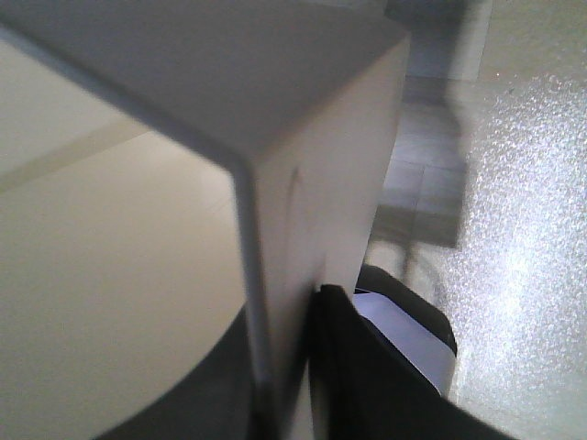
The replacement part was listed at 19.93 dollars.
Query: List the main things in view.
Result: Pale angular structure, black gripper parts, black-rimmed rounded object, speckled floor
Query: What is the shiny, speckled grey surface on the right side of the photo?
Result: It looks like a floor.
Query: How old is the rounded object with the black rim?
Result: Can't tell from the photo.
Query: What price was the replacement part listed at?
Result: The replacement part was listed at 19.93 dollars.
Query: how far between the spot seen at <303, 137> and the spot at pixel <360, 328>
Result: 1.8 inches
